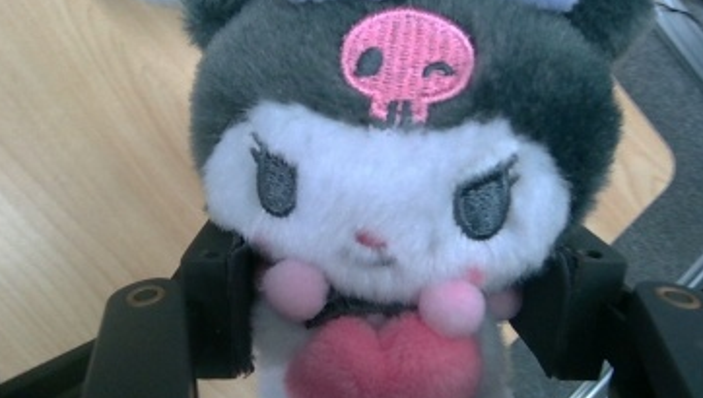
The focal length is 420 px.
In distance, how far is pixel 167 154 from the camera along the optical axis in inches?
11.22

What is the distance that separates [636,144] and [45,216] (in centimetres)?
43.3

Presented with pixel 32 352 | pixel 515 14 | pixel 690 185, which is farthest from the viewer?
pixel 690 185

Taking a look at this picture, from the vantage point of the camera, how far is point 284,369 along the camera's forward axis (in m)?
0.075

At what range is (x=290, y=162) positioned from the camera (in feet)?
0.226

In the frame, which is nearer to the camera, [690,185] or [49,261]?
[49,261]

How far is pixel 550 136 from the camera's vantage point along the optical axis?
0.218 feet

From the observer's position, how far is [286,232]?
7.4 cm

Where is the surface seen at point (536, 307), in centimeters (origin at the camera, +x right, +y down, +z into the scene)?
(3.5, 2.1, 8.1)

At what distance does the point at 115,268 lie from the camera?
281 millimetres

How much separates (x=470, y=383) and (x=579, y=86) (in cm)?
4.9

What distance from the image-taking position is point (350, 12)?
0.209 ft

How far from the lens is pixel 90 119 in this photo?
27.7 centimetres

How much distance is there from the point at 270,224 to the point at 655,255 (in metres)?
1.200

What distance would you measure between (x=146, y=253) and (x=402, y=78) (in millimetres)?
270

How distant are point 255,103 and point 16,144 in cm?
28.9

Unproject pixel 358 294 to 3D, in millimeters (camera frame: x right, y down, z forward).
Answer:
(1, 17, 75)

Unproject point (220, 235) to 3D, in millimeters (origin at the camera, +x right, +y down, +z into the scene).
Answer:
(-24, 7, 78)

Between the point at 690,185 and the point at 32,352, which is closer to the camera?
the point at 32,352

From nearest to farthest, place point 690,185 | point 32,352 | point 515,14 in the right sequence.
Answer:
point 515,14
point 32,352
point 690,185

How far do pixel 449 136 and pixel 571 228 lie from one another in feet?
0.098

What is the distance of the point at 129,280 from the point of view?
282mm

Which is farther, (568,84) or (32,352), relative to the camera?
(32,352)
